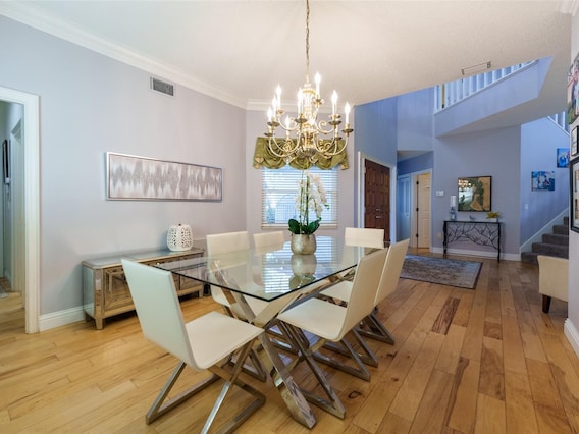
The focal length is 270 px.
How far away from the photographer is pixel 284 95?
3.78 meters

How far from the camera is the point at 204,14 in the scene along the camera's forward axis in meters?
2.18

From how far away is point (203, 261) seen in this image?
6.37ft

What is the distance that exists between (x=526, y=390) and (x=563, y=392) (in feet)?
0.62

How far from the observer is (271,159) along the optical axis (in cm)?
397

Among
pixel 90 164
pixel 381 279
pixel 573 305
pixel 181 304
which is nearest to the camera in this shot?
pixel 381 279

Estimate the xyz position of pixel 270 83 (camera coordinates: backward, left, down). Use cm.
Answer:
(-341, 25, -172)

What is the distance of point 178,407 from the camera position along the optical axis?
4.66ft

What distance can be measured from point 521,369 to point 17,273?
196 inches

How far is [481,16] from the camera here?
2198 millimetres

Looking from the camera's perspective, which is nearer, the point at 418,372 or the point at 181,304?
the point at 418,372

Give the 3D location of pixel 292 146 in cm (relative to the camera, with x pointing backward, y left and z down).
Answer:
(-228, -2, -61)

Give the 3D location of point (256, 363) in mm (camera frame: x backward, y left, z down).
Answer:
(-1715, 217, 947)

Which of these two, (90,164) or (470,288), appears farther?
(470,288)

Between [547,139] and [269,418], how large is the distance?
284 inches

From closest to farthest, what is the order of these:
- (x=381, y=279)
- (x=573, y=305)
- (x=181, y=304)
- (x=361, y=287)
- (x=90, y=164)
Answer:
1. (x=361, y=287)
2. (x=381, y=279)
3. (x=573, y=305)
4. (x=90, y=164)
5. (x=181, y=304)

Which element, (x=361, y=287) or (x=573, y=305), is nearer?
(x=361, y=287)

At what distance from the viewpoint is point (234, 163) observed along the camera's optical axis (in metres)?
3.87

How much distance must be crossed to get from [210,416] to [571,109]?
3181 millimetres

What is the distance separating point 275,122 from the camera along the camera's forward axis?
6.18 ft

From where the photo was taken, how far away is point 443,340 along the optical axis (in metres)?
2.13

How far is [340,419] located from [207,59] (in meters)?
3.31

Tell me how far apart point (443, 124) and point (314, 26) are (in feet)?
15.7
